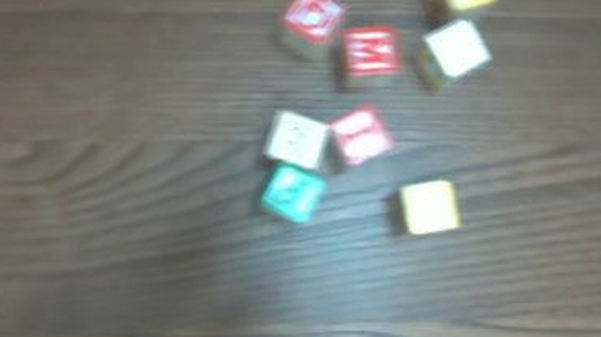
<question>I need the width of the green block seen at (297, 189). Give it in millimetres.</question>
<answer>The green block seen at (297, 189): about 32 mm.</answer>
